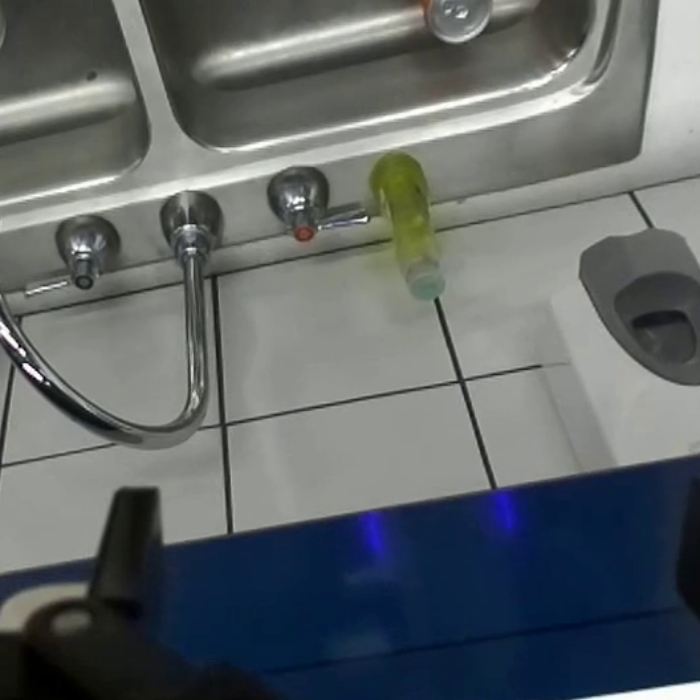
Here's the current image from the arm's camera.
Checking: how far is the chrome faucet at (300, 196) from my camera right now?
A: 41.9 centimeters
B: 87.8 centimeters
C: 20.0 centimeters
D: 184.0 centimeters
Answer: B
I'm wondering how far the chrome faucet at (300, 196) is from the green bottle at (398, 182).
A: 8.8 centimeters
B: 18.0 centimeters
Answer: A
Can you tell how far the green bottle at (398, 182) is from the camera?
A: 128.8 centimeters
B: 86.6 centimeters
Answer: B
